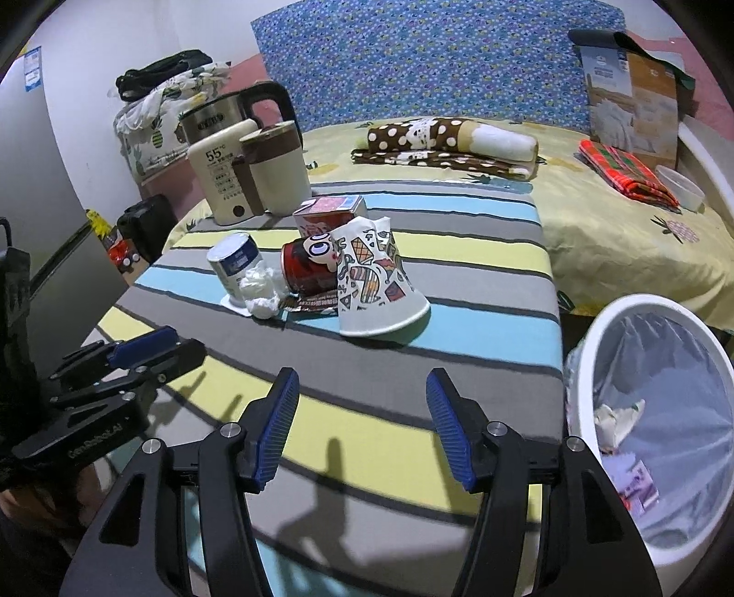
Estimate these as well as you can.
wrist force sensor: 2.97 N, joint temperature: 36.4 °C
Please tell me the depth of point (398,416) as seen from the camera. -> Point (398,416) sits about 16.0 cm away.
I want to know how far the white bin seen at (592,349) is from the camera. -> 14.8 cm.
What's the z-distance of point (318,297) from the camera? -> I'd estimate 23.7 cm.
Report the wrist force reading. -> 2.97 N
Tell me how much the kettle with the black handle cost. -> The kettle's price can't be told from the photo.
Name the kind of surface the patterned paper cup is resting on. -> A table with a striped cover
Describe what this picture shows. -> Black gripper jaws with blue pads face a striped tabletop holding a patterned paper cup, a can, crumpled tissue and a kettle, with a lined bin to the right and a bed behind.
